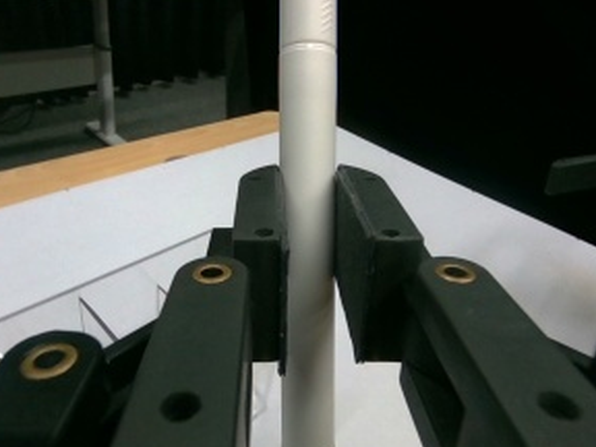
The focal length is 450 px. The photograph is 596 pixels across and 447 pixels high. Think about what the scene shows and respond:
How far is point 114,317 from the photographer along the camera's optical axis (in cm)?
22.0

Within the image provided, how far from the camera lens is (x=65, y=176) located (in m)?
0.48

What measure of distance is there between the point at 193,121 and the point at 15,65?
2.855 feet

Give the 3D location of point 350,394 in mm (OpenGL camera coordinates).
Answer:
(35, -113, -299)

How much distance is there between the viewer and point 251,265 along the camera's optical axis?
0.231 feet

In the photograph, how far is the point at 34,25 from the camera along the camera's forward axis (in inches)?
72.25

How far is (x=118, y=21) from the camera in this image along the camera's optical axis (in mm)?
2185

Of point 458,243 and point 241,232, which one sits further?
point 458,243

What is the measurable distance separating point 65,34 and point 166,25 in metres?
0.60

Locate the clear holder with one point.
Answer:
[96,311]

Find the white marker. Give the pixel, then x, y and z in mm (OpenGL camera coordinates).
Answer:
(309, 234), at (2, -2, -93)

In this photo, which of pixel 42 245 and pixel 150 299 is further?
pixel 42 245

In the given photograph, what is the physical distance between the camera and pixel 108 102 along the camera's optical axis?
1793 mm

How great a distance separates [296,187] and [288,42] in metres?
0.03

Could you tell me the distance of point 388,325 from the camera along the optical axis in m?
0.08

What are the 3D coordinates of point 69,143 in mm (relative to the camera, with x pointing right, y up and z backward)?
(-975, 339, -1867)

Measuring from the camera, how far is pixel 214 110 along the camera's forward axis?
2440 mm

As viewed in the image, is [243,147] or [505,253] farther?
[243,147]

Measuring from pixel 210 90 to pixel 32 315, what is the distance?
8.841ft
